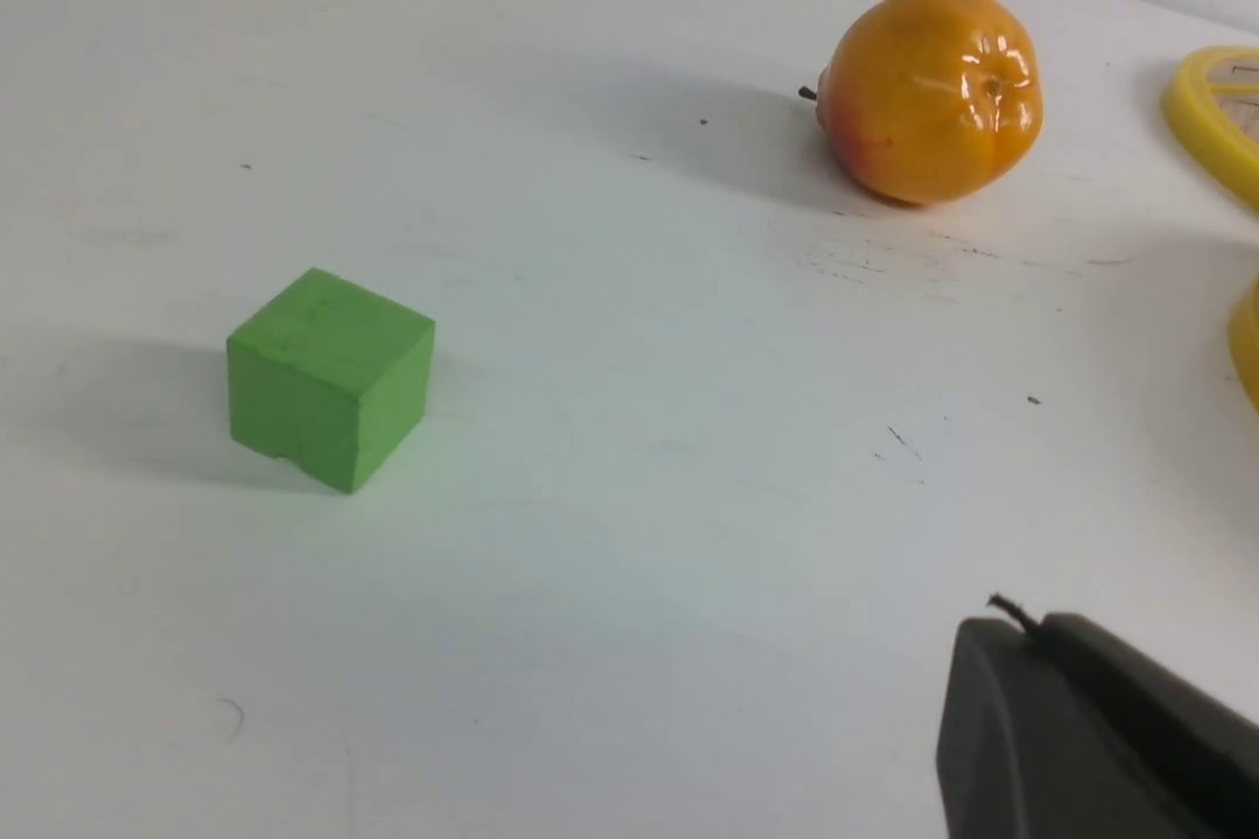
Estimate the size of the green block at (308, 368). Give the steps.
True size ≈ 5.2 cm
Endpoints: (233, 333), (419, 420)
Apparent size = √((419 − 233)² + (420 − 333)²) = 205 px
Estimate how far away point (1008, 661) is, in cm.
10.3
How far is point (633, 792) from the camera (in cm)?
21.6
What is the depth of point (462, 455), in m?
0.272
